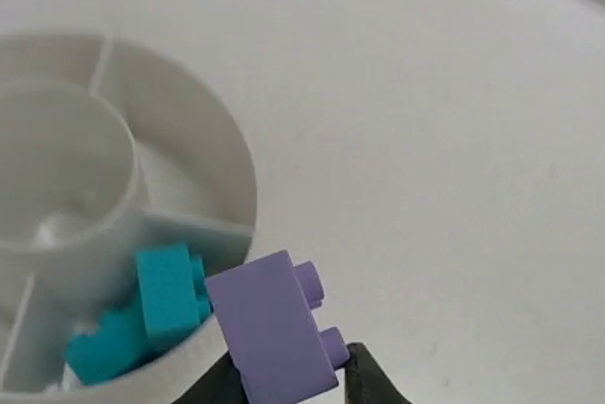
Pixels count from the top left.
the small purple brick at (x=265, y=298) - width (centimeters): 1.9
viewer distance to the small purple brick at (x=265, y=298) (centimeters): 12.8
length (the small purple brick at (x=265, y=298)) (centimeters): 3.1
